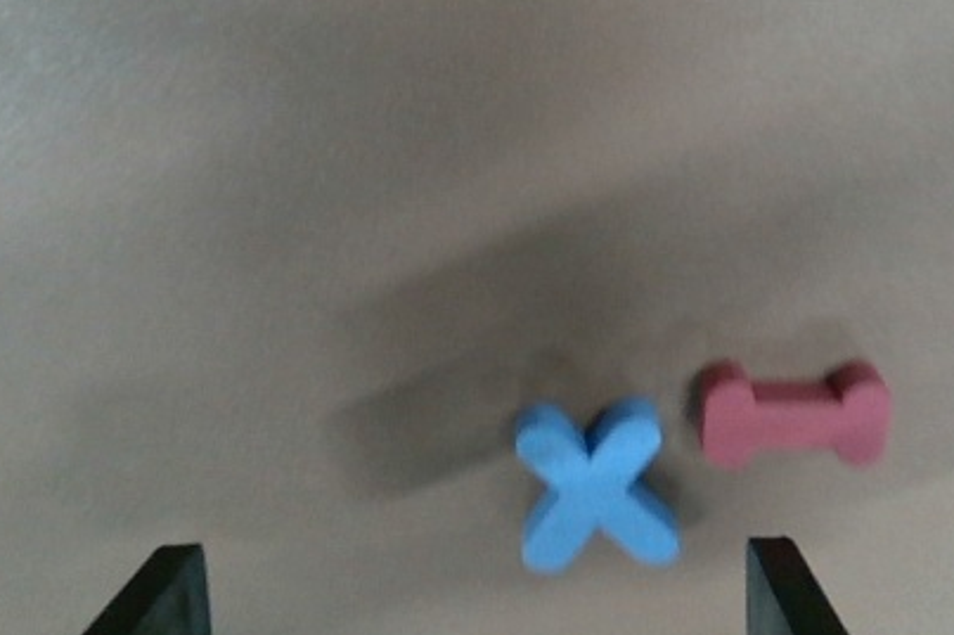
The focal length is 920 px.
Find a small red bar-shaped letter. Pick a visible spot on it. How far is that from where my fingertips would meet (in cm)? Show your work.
Where the fingertips would meet: at (480, 553), depth ≈ 16.4 cm
Small red bar-shaped letter: at (794, 415), depth ≈ 15.9 cm
Ahead = object depth - fingertip depth = 15.9 - 16.4 = -0.5 cm
Right of the fingertips ≈ 5.5 cm
Down from the fingertips ≈ -2.6 cm
Straight-line distance = √(ahead² + right² + down²) = √((-0.5)² + 5.5² + (-2.6)²) = 6.1 cm
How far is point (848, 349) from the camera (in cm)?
16.1
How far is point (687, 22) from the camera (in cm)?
14.2
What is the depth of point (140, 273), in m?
0.161
